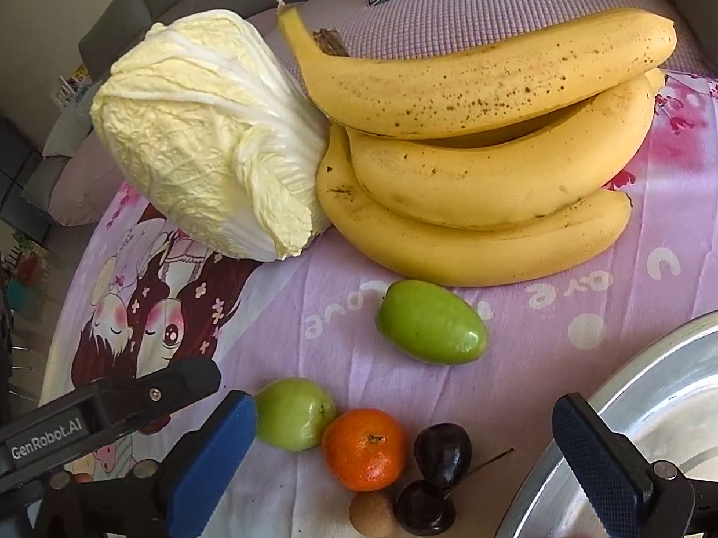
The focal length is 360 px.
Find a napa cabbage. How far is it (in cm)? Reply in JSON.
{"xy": [209, 129], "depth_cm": 11.8}
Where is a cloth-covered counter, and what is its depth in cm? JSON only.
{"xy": [569, 298], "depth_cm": 16.8}
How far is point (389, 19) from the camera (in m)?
0.345
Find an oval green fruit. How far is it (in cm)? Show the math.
Pixel: (430, 321)
Endpoints: (381, 302), (486, 348)
Apparent span = √((486 - 381)² + (348 - 302)²) = 115 px
Actual span ≈ 5.4 cm
Depth = focal length · actual span / apparent span = 360 · 5.4 / 115 = 16.9 cm
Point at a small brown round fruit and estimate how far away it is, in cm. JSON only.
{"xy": [374, 513], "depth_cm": 14.2}
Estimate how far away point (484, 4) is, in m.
0.300
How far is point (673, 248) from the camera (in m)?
0.155
